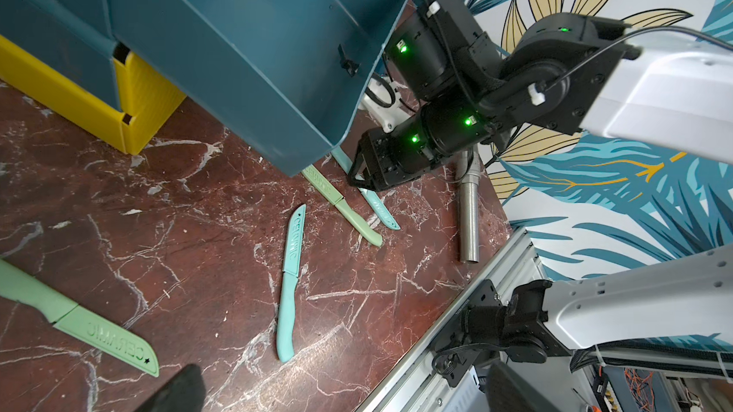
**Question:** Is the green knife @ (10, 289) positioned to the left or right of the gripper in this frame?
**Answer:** Left

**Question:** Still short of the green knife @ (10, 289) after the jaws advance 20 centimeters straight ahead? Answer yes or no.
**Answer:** No

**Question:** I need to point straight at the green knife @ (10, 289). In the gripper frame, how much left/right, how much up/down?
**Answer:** Left by 24.9 centimeters, then down by 5.8 centimeters

